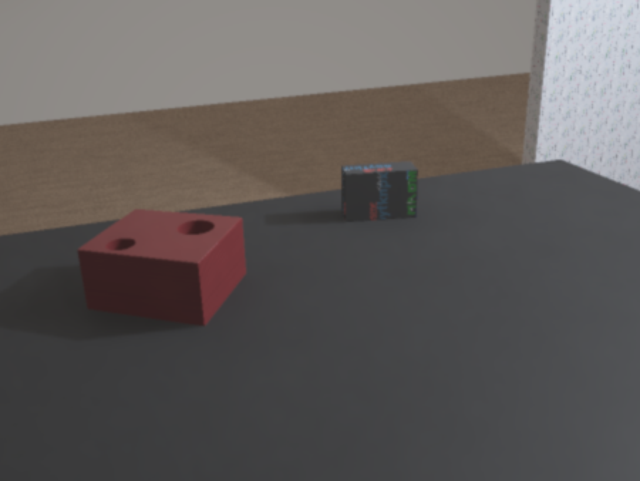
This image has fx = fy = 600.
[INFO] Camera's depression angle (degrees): 25°
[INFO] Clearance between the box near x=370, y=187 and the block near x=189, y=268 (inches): 6.5 inches
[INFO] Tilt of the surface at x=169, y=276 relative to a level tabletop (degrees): 90°
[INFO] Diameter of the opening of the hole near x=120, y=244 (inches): 1.1 inches
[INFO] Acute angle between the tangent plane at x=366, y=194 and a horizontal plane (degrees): 90°
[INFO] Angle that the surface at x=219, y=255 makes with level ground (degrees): 90°
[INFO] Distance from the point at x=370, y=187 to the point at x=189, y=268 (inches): 11.1 inches
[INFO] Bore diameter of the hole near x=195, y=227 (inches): 1.4 inches
